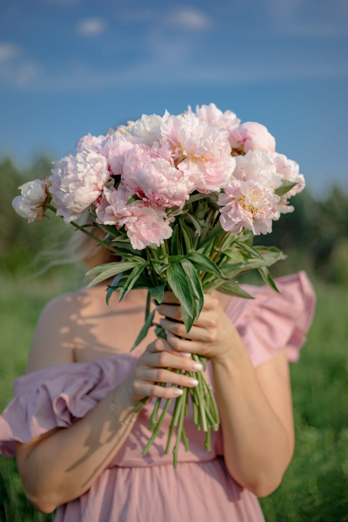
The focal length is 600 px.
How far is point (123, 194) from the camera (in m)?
0.84
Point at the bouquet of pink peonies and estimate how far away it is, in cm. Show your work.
Pixel: (174, 218)
Edge pixels: (164, 116), (208, 448)
Size in the image = √((208 - 164)² + (448 - 116)²) = 335 px
True size ≈ 48.4 cm
Distance from the camera = focal length · true size / size in the image = 600 · 48.4 / 335 = 86.7 cm
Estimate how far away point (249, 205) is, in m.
0.84
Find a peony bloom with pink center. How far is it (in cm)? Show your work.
Pixel: (251, 195)
Edge pixels: (238, 232), (261, 151)
Size in the image = √((261 - 238)² + (232 - 151)²) = 84 px
True size ≈ 11.9 cm
Distance from the camera = focal length · true size / size in the image = 600 · 11.9 / 84 = 85.0 cm
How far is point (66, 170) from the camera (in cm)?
84.9
